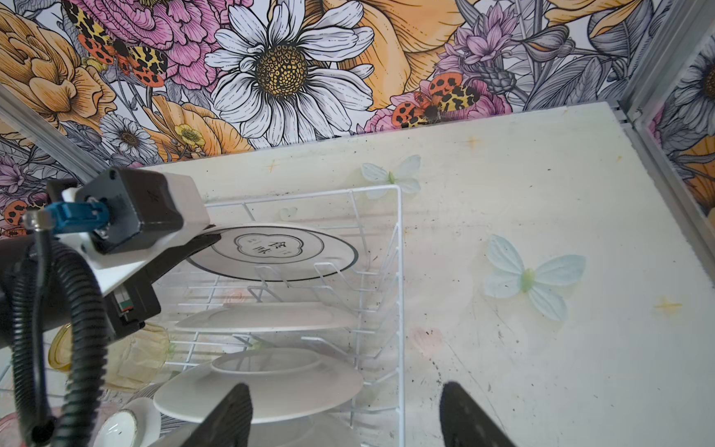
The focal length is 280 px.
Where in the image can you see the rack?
(399, 278)

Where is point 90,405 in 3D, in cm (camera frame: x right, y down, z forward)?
(-8.1, 5.2, 7.7)

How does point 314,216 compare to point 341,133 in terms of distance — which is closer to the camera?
point 314,216

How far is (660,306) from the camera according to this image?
0.293m

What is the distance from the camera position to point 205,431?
0.216 feet

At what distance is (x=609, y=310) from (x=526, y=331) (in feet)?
0.288

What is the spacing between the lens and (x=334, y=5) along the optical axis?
417 mm

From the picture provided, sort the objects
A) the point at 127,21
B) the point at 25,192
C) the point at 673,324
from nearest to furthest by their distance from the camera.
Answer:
1. the point at 673,324
2. the point at 127,21
3. the point at 25,192

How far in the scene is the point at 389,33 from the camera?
44.0cm

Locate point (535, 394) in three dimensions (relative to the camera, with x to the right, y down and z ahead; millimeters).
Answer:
(174, 156, 269)

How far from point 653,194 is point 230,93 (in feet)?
2.197

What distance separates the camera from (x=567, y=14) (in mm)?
408

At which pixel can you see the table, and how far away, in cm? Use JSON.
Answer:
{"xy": [557, 385], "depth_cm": 27.0}

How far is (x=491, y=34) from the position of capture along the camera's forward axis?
0.433m

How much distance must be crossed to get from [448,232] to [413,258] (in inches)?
2.41

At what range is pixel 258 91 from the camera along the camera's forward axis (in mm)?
529

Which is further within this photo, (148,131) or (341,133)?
(148,131)

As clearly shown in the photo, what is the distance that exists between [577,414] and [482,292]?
0.129 m

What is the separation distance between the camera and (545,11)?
408 millimetres
